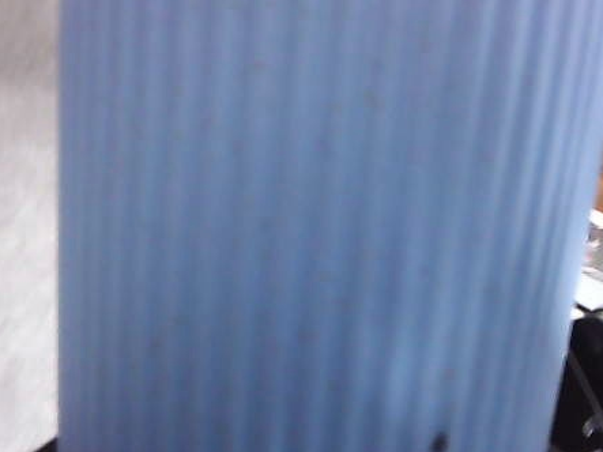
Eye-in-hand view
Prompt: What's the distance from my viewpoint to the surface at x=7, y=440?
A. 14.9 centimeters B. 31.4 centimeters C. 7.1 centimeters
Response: B.

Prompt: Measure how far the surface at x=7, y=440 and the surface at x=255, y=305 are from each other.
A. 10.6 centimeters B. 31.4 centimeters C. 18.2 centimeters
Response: B.

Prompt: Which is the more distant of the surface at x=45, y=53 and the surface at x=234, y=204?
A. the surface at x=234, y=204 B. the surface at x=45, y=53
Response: B.

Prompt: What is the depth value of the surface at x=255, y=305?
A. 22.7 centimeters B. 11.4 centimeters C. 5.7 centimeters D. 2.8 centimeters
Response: C.

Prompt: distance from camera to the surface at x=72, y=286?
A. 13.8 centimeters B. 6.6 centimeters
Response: B.

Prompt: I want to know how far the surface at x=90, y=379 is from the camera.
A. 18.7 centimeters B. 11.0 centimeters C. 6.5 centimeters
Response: C.

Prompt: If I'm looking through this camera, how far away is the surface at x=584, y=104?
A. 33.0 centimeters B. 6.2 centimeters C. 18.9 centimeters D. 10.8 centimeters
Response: B.

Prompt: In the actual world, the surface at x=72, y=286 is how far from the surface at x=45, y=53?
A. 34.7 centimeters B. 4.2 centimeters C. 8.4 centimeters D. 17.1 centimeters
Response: D.

